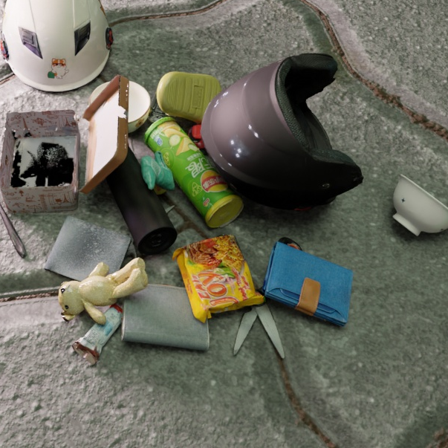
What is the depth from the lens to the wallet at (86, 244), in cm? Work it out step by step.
Edge pixels: (55, 240), (122, 264)
Real span parallel to the image plane ≈ 11.5 cm
Span in pixels = √((122 − 55)² + (264 − 240)²) = 71 px
Focal length ≈ 680 px
Distance from the camera = focal length × real span ÷ span in pixels = 680 × 11.5 ÷ 71 = 110.1 cm
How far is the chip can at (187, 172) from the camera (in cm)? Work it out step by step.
Edge pixels: (155, 121), (231, 222)
Real span parallel to the image plane ≈ 21.9 cm
Span in pixels = √((231 − 155)² + (222 − 121)²) = 126 px
Distance from the camera = focal length × real span ÷ span in pixels = 680 × 21.9 ÷ 126 = 118.2 cm
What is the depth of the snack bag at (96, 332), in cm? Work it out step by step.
Edge pixels: (121, 305), (79, 353)
Real span parallel to the image plane ≈ 9.7 cm
Span in pixels = √((121 − 79)² + (353 − 305)²) = 64 px
Distance from the camera = focal length × real span ÷ span in pixels = 680 × 9.7 ÷ 64 = 103.1 cm
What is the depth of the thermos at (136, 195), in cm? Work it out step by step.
Edge pixels: (119, 165), (163, 253)
Real span parallel to the image plane ≈ 16.4 cm
Span in pixels = √((163 − 119)² + (253 − 165)²) = 98 px
Distance from the camera = focal length × real span ÷ span in pixels = 680 × 16.4 ÷ 98 = 113.8 cm
